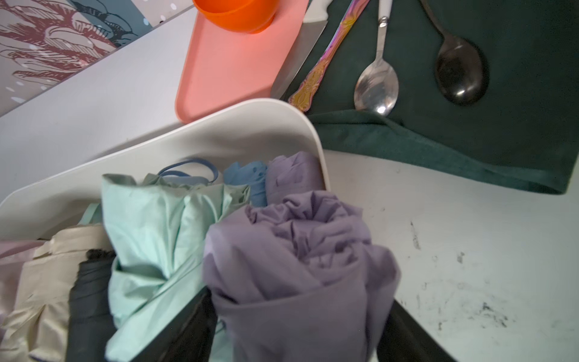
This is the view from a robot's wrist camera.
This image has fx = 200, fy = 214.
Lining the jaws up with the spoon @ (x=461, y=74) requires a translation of 14.3 cm right and 8.5 cm up.
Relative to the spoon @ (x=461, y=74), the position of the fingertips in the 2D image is lower.
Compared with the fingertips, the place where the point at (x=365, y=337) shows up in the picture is lower.
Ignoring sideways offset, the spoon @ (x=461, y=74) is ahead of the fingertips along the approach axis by 12.9 cm.
